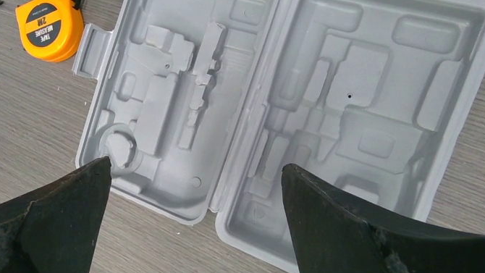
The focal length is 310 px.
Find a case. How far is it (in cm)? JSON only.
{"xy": [257, 77], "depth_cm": 22.3}
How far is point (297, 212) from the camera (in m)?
0.126
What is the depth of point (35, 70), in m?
0.309
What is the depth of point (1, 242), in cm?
7.0
